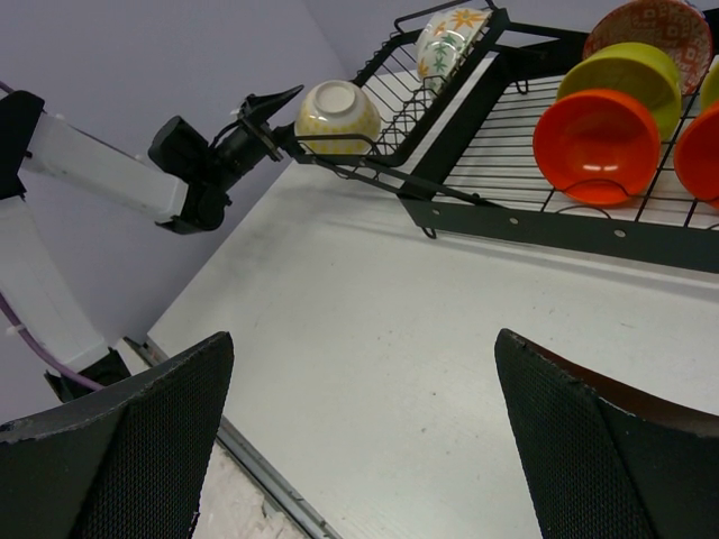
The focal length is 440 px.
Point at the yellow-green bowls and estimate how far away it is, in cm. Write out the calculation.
Position in the image: (629, 72)
Edges: (580, 62), (681, 102)
Span in the image = √((681 − 580)² + (102 − 62)²) = 109 px
Real span ≈ 9.2 cm
Depth = focal length × real span / span in the image = 440 × 9.2 / 109 = 37.1 cm
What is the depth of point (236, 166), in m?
0.62
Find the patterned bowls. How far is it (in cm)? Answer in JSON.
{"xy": [663, 28], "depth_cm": 41.0}
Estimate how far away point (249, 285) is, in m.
0.70
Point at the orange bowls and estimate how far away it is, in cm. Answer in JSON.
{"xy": [597, 140], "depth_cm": 41.7}
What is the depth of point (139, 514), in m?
0.09
